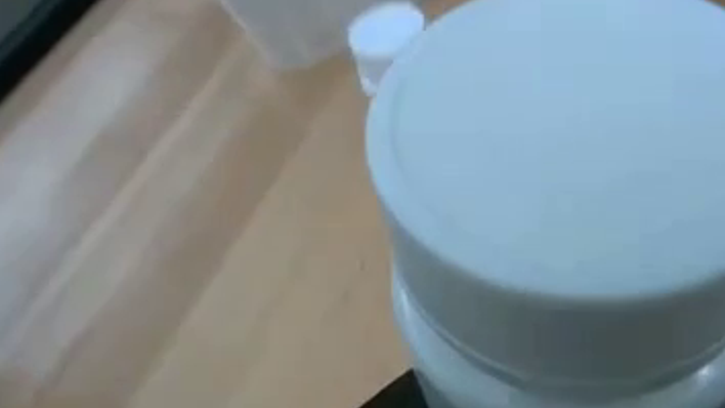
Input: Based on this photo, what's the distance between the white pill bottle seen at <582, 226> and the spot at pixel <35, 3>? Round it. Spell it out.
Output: Fifty-seven centimetres
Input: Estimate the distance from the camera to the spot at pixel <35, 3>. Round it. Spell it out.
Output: Fifty-four centimetres
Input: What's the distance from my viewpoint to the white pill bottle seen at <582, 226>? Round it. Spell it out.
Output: Five centimetres
